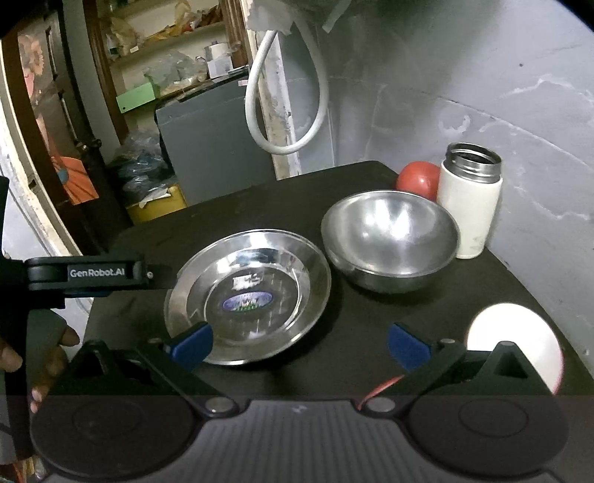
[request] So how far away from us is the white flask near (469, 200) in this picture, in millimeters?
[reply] 220 mm.
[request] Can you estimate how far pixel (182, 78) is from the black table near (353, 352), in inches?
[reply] 74.4 in.
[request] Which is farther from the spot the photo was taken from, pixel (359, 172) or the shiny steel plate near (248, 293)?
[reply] Pixel (359, 172).
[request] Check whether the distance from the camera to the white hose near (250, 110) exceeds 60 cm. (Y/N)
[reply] N.
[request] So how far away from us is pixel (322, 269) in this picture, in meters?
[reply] 0.246 m.
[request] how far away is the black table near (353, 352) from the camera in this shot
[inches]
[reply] 8.1 in.
